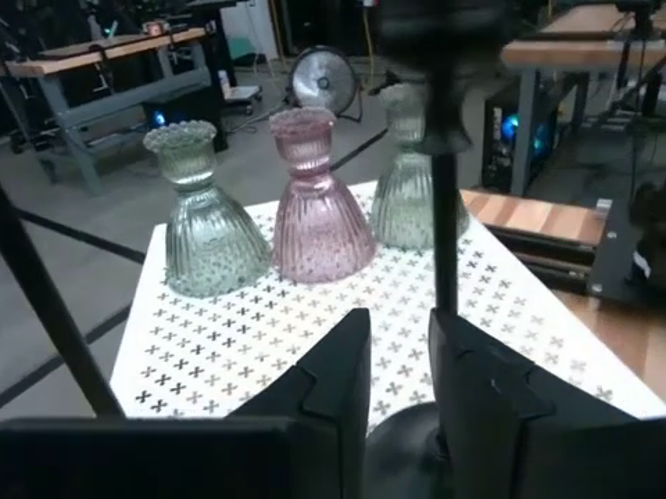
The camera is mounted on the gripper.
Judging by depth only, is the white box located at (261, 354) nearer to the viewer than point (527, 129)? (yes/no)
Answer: yes
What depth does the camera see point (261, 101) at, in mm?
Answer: 4315 millimeters
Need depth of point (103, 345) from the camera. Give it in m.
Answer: 1.836 meters
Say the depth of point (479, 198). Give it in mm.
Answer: 670 millimeters
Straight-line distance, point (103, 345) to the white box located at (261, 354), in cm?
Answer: 185.3 centimeters
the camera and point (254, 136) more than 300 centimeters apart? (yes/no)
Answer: yes
